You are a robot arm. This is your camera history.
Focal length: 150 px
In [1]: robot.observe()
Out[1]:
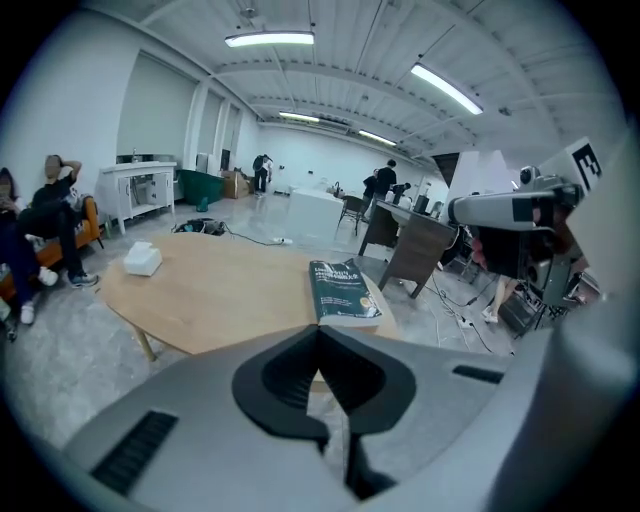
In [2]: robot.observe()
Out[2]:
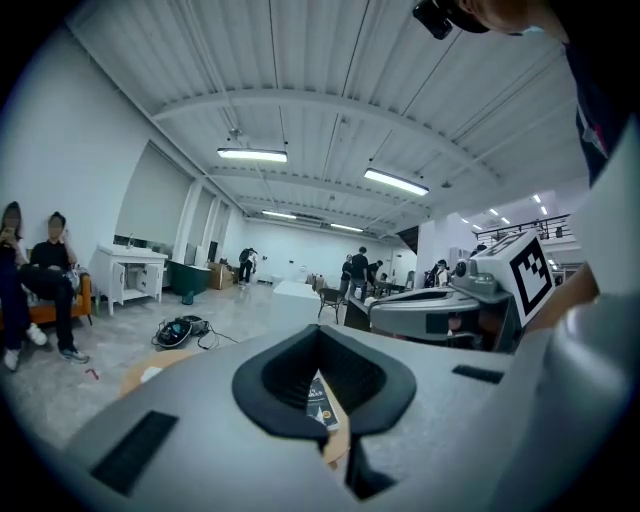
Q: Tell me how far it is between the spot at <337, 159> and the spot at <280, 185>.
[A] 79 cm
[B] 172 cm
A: [B] 172 cm
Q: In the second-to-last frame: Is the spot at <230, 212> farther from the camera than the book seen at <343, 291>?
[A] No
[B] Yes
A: [B] Yes
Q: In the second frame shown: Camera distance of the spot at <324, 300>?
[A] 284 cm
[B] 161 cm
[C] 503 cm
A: [A] 284 cm
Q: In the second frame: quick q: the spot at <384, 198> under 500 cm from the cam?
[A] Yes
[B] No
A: [A] Yes
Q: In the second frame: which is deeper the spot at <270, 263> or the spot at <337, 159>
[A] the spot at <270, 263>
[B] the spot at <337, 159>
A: [A] the spot at <270, 263>
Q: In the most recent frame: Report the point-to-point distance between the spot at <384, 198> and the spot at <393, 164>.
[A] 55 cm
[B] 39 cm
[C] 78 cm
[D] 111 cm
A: [D] 111 cm
